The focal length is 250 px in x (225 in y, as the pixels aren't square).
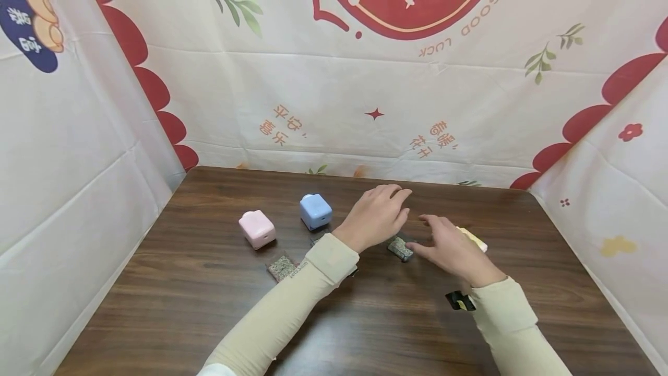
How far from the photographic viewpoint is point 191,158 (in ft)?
2.309

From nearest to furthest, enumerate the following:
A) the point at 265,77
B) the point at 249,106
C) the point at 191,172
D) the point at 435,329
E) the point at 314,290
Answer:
the point at 314,290, the point at 435,329, the point at 265,77, the point at 249,106, the point at 191,172

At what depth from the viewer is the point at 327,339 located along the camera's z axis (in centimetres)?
43.6

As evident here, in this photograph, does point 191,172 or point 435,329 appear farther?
point 191,172

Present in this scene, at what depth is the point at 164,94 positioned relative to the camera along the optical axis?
549mm

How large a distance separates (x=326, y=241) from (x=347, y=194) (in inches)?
12.49

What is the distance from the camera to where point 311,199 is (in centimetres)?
56.8

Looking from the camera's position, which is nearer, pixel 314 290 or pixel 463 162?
pixel 314 290

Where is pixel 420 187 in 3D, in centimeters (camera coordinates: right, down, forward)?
(28.3, 0.0, 72.7)

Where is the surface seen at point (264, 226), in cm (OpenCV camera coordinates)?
(-12.3, 8.8, 51.0)

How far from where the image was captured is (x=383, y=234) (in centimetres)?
39.4

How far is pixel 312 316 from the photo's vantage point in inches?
18.38

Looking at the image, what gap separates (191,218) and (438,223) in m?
0.549

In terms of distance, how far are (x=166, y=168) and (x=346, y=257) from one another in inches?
21.40

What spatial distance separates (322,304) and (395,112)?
48.0cm

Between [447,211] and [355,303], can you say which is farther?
[447,211]

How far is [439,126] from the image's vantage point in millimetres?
592

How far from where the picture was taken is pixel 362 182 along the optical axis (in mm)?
752

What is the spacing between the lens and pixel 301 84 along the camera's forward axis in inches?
20.61

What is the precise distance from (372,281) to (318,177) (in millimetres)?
357

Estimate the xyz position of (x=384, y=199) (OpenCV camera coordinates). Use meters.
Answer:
(0.102, 0.021, 0.416)

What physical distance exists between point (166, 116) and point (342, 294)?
60.2 centimetres

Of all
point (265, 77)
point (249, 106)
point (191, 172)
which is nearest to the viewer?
point (265, 77)
